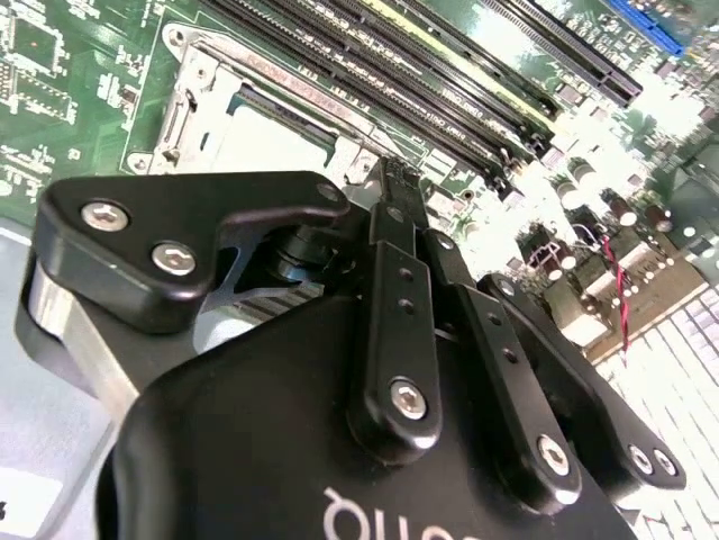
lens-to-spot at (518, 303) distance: 5 inches.
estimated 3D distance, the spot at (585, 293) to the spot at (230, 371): 7 inches.
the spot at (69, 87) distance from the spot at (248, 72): 3 inches.
